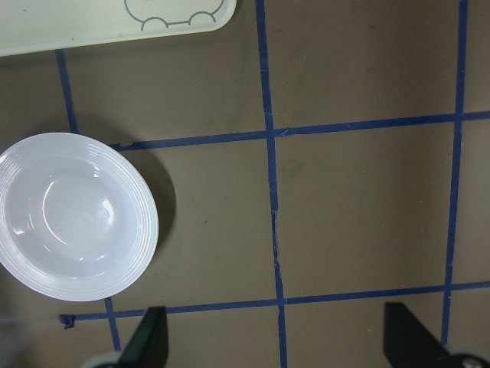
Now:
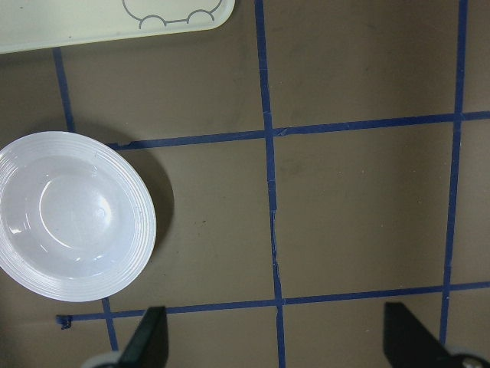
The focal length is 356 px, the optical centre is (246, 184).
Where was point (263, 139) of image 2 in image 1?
[264, 140]
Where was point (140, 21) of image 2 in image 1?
[142, 22]
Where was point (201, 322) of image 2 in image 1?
[203, 322]
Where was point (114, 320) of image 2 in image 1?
[117, 319]
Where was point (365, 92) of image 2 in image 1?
[366, 92]
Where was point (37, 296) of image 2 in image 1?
[41, 296]
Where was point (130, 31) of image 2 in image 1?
[132, 32]
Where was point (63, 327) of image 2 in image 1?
[66, 327]
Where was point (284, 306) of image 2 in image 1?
[285, 305]
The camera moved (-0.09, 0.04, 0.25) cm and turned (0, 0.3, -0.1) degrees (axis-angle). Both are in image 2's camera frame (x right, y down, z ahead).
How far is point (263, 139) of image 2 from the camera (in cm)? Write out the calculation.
Match in image 1: (264, 140)
Lens distortion: small
With the camera's turn undone = (264, 140) rotated by (0, -0.3, 0.1) degrees = (262, 140)
Parallax in x = 262 - 263 = -1 px, too small to triangulate
Depth by eye ≈ 45.1 cm
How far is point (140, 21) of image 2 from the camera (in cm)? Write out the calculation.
Match in image 1: (142, 22)
Lens distortion: small
With the camera's turn undone = (142, 22) rotated by (0, -0.3, 0.1) degrees = (140, 22)
Parallax in y = 22 - 21 = 1 px, too small to triangulate
Depth by eye ≈ 41.5 cm
